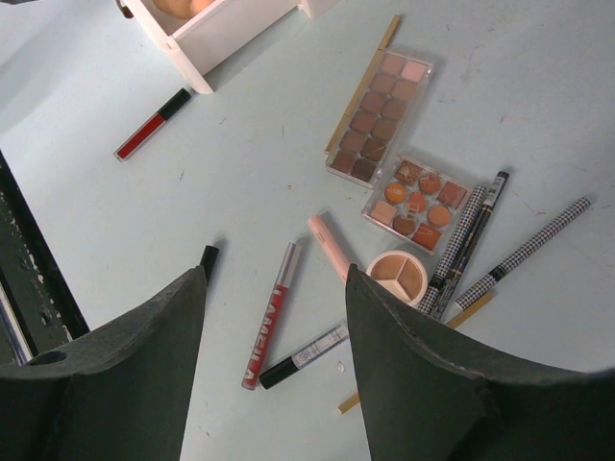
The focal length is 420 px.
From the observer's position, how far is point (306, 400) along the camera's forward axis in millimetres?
350

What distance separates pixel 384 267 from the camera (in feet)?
1.14

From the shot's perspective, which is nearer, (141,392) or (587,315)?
(141,392)

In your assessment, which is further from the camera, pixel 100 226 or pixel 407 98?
pixel 100 226

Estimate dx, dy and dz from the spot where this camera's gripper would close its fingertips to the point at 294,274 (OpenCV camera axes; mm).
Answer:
(0, 23, 226)

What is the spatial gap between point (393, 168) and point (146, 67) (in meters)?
0.30

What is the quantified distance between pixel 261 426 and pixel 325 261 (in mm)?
153

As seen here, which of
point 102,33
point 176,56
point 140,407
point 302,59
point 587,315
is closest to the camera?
point 140,407

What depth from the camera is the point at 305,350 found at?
1.153 feet

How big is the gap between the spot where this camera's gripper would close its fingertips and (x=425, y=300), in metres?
0.22

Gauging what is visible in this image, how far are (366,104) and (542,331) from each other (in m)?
0.24

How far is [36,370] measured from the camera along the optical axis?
0.06 m

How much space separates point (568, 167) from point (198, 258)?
33.2 centimetres

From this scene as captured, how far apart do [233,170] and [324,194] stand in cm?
9.6

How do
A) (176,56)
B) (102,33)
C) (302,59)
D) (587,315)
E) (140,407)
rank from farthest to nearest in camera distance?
(102,33) > (302,59) > (176,56) > (587,315) > (140,407)

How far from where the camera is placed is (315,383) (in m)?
0.35

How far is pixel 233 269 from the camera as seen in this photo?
38.7 centimetres

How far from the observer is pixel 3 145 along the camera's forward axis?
0.48 metres

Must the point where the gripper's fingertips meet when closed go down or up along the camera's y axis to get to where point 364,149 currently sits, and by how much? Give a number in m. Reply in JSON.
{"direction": "up", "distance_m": 0.091}

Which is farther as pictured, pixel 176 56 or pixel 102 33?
pixel 102 33

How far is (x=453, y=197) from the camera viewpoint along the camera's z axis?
357 mm

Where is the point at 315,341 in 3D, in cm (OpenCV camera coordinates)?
(0.6, 9.5, 35.6)

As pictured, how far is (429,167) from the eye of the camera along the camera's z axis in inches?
14.50

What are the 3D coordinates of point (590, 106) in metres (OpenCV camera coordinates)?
(0.235, -0.104, 0.360)

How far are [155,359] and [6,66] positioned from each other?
1.969 ft

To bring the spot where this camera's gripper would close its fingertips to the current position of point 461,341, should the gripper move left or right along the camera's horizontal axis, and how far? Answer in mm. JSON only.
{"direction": "right", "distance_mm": 43}

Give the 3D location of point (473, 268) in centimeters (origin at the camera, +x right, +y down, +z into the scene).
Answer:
(13.5, 3.1, 34.9)
